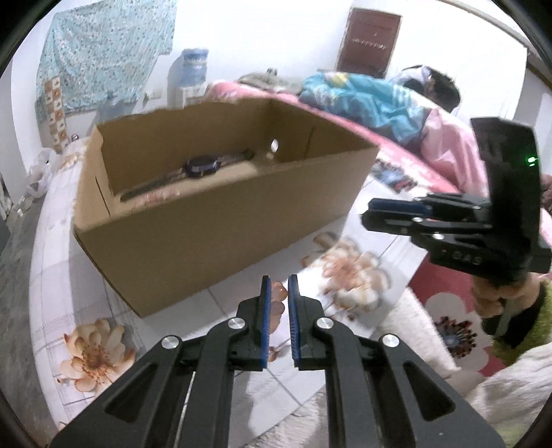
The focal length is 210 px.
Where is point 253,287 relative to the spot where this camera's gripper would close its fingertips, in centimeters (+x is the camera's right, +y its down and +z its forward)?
(-2.2, 1.8, 6.4)

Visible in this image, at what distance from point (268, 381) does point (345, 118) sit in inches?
30.13

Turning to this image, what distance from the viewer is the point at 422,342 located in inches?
7.19

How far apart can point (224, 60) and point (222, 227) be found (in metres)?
2.244

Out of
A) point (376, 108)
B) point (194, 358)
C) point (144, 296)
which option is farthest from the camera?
point (376, 108)

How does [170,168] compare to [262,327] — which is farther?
[170,168]

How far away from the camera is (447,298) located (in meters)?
0.289

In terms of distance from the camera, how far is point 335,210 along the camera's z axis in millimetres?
255

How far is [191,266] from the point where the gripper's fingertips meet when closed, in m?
0.066

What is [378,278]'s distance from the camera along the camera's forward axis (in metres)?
0.226

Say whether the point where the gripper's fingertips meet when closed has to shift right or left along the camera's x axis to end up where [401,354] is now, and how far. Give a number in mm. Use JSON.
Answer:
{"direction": "right", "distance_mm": 46}

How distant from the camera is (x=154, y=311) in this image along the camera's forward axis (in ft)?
0.505

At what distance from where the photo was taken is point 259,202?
0.146 m

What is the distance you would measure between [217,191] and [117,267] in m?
0.077

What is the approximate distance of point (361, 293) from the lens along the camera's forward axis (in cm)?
20.8

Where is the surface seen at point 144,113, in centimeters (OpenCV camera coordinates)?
(-17.4, -15.7, 20.7)

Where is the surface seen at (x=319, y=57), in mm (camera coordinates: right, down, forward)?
(576, -2347, 2074)

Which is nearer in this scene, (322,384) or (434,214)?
(322,384)

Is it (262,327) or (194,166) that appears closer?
(262,327)

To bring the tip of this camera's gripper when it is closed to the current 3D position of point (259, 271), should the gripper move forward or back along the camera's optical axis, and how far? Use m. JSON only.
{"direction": "forward", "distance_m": 0.078}

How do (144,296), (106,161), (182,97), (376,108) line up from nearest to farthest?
(144,296) → (106,161) → (376,108) → (182,97)

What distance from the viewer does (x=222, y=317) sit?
169 mm

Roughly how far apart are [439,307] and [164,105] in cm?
234.9

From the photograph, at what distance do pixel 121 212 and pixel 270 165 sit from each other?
24.9 cm

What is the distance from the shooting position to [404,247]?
26.5 centimetres

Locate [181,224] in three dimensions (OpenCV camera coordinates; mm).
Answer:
(-55, -4, 114)

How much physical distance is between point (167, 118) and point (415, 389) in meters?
0.348
